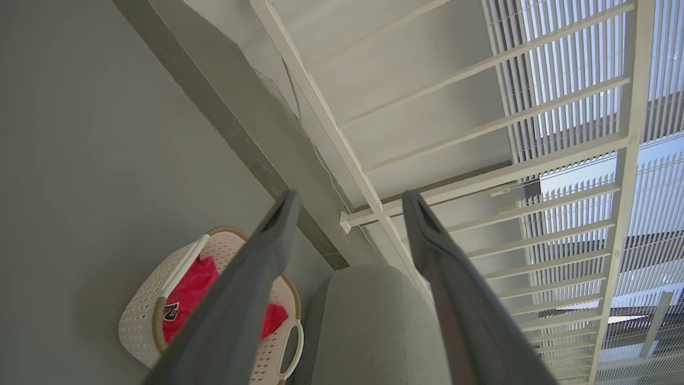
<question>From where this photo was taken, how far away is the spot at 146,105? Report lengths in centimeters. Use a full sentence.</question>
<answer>Along the camera's viewing axis, the spot at 146,105 is 55.6 centimetres out.</answer>
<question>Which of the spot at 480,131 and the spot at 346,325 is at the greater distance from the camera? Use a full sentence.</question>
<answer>Looking at the spot at 480,131 and the spot at 346,325, the one further back is the spot at 480,131.</answer>
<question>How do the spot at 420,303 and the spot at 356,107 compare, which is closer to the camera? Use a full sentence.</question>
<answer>Between the spot at 420,303 and the spot at 356,107, the one more in the foreground is the spot at 420,303.</answer>
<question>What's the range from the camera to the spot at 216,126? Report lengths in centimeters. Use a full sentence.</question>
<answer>The estimated depth of the spot at 216,126 from the camera is 71.5 centimetres.</answer>
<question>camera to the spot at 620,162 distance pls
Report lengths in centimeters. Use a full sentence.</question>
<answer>Looking through the camera, the spot at 620,162 is about 79.5 centimetres away.</answer>
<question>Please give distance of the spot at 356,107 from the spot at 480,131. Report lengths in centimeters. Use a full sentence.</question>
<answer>The 3D distance between the spot at 356,107 and the spot at 480,131 comes to 47.0 centimetres.</answer>
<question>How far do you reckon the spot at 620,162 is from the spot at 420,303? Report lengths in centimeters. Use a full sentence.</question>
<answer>The real-world distance between the spot at 620,162 and the spot at 420,303 is approximately 79.2 centimetres.</answer>
